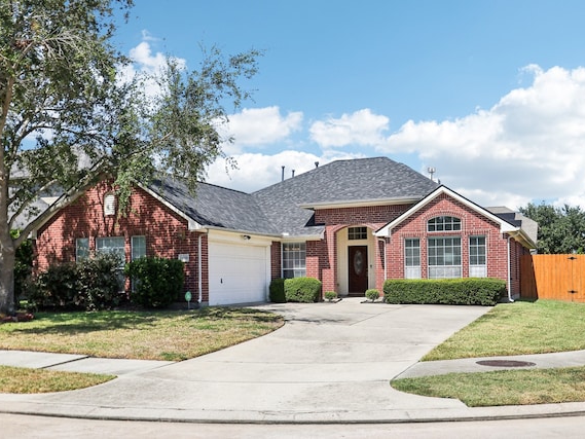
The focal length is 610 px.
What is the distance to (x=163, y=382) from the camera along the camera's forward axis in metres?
9.36

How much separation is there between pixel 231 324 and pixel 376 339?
421cm

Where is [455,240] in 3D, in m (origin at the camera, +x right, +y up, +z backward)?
(6.30, -0.79, -23.50)

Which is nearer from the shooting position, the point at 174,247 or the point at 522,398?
the point at 522,398

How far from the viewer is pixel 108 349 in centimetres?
1242

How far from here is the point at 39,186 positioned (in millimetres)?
19789

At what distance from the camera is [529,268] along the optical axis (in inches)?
1044

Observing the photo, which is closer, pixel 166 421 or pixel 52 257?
pixel 166 421

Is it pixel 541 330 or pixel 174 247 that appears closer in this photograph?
pixel 541 330

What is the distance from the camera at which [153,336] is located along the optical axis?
14088mm

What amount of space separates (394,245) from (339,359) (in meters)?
13.4

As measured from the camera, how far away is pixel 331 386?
9025 mm

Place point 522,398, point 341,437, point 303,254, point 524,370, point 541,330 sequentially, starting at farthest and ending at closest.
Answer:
point 303,254, point 541,330, point 524,370, point 522,398, point 341,437

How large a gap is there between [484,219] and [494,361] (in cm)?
1303

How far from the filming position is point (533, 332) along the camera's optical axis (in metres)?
14.4

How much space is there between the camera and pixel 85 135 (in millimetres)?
18598

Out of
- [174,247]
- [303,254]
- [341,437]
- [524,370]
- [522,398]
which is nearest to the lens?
[341,437]

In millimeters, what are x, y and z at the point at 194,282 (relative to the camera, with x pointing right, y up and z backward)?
(-3398, -2181, -21078)

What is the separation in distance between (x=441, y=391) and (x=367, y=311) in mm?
12397

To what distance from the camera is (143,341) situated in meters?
13.3

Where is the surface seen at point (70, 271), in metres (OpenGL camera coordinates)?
(-7.71, -1.82, -20.97)

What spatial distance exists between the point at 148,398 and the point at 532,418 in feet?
16.2

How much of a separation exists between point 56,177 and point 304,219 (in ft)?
39.4
